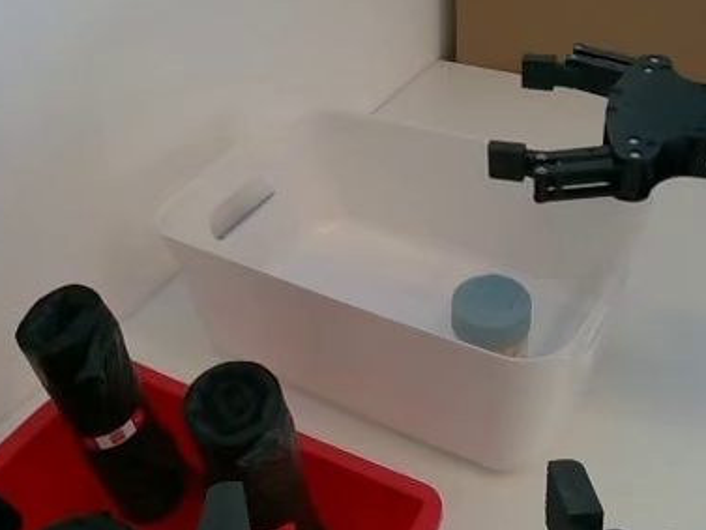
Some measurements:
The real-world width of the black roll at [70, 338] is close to 1.5 inches.
